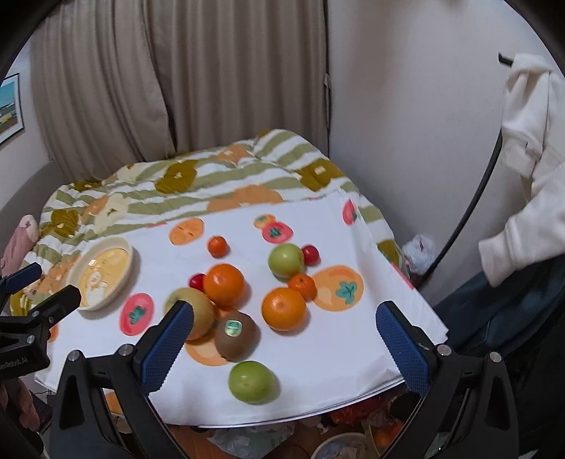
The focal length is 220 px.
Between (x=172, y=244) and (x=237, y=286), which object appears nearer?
(x=237, y=286)

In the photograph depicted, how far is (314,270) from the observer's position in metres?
0.350

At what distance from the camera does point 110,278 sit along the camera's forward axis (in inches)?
13.10

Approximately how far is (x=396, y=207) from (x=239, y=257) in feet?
2.572

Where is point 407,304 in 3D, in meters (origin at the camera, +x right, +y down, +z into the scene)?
(0.156, 0.079, 0.231)

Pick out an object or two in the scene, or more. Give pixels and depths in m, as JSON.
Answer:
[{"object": "kiwi", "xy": [237, 335], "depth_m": 0.238}, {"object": "green apple", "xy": [251, 381], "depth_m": 0.188}]

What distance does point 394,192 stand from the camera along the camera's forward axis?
0.856 m

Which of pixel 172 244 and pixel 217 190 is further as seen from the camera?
pixel 217 190

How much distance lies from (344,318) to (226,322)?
16.2 cm

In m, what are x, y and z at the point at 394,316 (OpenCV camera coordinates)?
(0.055, 0.037, 0.092)

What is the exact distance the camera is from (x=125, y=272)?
311mm

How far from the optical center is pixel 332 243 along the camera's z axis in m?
0.393

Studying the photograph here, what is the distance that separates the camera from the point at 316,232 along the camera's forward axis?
16.31 inches

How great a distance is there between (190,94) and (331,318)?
55.24 inches

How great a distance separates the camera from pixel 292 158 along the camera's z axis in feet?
3.393

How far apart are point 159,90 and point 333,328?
1.329 m

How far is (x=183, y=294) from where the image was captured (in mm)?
256

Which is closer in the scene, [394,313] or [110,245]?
[394,313]
